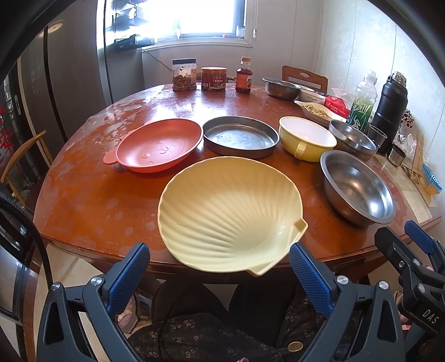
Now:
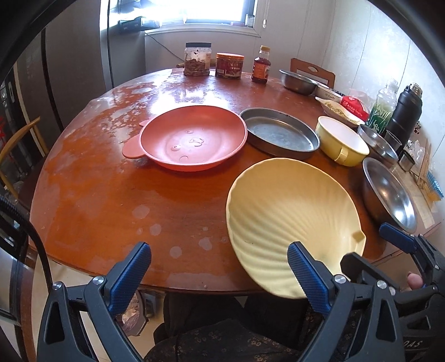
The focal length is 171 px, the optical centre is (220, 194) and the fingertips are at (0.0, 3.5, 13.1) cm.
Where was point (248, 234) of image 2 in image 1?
[182, 219]
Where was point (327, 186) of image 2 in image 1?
[275, 179]
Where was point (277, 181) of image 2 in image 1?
[219, 176]
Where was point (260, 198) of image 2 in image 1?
[199, 190]
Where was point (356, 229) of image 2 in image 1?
[298, 218]
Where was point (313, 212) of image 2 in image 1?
[254, 203]
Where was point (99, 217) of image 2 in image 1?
[83, 208]
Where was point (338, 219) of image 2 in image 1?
[282, 209]
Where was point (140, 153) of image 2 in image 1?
[114, 160]
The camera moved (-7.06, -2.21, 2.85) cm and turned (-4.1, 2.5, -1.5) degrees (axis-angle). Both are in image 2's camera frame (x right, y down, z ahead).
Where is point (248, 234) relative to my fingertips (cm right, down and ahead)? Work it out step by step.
In image 1: (182, 219)
Lens distortion: small
Corrected for the turn = (182, 219) rotated by (4.1, -2.5, 1.5) degrees = (174, 206)
Parallax in x = 174 - 248 = -74 px
Pixels from centre = 174 - 220 = -46 px
Depth = (focal length * move right - pixels from centre * move ahead) / parallax = (171 * (-7.06) - (-46) * 2.85) / (-74) = (-1207.26 - (-131.1)) / (-74) = -1076.16 / (-74) = 14.5 cm
Right of the camera = (x - centre x) * depth / focal length = (248 - 220) * 14.5 / 171 = 2.4 cm
Down from the camera = (y - centre y) * depth / focal length = (234 - 194) * 14.5 / 171 = 3.4 cm
Offset = (right, down, depth) - fingertips = (2.4, 3.4, 14.5) - (0.0, 3.5, 13.1) = (2.4, -0.1, 1.4) cm
Is that point where the fingertips would close? maybe
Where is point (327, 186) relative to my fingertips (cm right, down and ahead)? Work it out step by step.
In image 1: (275, 179)
Lens distortion: too large to triangulate
Estimated depth ~ 17.2 cm
Right of the camera ~ 12.5 cm
Down from the camera ~ -0.9 cm
Offset = (right, down, depth) - fingertips = (12.5, -0.9, 17.2) - (0.0, 3.5, 13.1) = (12.5, -4.4, 4.1) cm
Is that point where the fingertips would close? no
